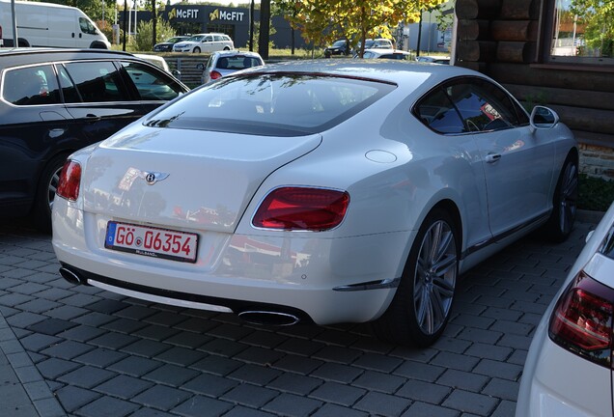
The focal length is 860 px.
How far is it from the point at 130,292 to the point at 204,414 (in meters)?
0.82

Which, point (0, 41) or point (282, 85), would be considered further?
point (0, 41)

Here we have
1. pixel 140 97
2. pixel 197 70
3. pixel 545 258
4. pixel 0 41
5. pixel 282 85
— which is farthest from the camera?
pixel 197 70

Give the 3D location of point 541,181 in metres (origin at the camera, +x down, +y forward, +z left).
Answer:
(-0.20, 6.58, -1.78)

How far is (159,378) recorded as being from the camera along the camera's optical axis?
14.1 ft

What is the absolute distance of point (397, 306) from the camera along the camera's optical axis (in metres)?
4.48

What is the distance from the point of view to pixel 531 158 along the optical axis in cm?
629

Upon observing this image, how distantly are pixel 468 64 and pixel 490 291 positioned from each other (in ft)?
21.4

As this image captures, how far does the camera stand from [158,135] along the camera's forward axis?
15.3ft

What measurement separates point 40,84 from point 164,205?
12.5ft

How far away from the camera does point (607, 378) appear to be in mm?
2303

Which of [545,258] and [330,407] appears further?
[545,258]

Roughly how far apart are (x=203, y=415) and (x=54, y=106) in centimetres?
438

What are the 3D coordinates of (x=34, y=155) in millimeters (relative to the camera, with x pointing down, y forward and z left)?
(-437, 7180, 2265)

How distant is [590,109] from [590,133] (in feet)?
1.13

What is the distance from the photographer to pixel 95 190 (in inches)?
176

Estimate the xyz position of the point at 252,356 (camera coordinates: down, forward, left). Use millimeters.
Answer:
(793, 4629, 292)

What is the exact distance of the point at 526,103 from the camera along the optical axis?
10.6m

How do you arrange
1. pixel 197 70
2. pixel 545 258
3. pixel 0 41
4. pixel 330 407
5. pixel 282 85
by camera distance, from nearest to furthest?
1. pixel 330 407
2. pixel 282 85
3. pixel 545 258
4. pixel 0 41
5. pixel 197 70

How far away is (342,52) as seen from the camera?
46844 millimetres

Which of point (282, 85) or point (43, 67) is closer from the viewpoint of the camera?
point (282, 85)

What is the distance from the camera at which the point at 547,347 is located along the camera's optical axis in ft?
8.25

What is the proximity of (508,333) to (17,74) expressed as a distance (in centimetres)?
463
